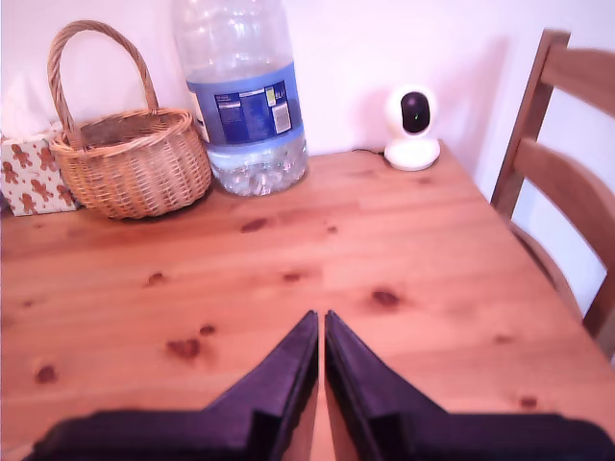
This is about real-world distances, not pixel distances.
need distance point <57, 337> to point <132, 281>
Approximately 0.098 metres.

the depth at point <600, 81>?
It's 0.483 metres away.

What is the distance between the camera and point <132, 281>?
Looks like 0.525 metres.

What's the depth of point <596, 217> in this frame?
Point <596, 217> sits about 0.487 metres away.

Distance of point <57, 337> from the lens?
It's about 0.456 metres away.

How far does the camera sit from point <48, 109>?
Point <48, 109> sits about 0.713 metres away.

